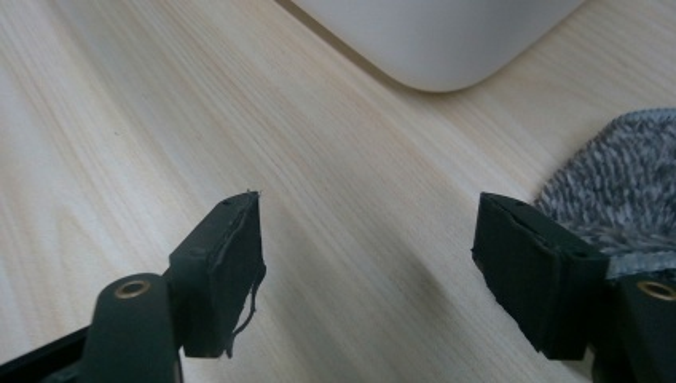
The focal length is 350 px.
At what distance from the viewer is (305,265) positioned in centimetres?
12.3

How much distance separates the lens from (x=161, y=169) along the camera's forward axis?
13.9 cm

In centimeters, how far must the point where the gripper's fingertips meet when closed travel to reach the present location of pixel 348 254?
2.1

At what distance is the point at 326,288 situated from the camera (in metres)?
0.120

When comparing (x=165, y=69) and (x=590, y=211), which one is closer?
(x=590, y=211)

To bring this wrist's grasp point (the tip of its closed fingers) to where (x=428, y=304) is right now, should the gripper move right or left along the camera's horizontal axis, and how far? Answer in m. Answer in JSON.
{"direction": "right", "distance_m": 0.022}

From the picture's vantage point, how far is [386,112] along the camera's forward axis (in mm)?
151

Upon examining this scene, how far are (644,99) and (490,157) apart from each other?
0.082 m

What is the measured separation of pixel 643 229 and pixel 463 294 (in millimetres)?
61

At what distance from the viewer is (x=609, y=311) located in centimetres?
6.3

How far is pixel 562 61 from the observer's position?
0.540 ft

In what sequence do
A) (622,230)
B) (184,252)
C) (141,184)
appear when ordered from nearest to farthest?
1. (184,252)
2. (622,230)
3. (141,184)

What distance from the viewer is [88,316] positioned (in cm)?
11.5

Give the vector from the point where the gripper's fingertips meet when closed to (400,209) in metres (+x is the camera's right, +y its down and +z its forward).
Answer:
(0.015, 0.001, 0.020)

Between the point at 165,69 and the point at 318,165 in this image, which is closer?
the point at 318,165

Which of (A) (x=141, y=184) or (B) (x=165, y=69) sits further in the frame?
(B) (x=165, y=69)

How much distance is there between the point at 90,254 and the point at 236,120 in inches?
2.95

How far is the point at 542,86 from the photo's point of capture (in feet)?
0.518

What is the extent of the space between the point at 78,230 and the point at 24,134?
0.056 metres

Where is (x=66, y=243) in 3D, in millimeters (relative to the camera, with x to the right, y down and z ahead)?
(-100, 19, 126)

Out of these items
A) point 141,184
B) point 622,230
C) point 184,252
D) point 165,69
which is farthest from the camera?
point 165,69

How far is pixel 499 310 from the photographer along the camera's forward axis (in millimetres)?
116

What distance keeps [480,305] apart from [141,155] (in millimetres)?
142

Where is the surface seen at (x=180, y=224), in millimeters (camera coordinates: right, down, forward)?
(-59, 12, 129)

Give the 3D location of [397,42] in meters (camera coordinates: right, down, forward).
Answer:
(0.029, -0.071, 0.165)

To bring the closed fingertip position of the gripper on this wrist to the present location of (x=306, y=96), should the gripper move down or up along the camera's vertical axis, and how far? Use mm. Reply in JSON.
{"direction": "up", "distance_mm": 49}

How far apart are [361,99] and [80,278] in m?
0.128
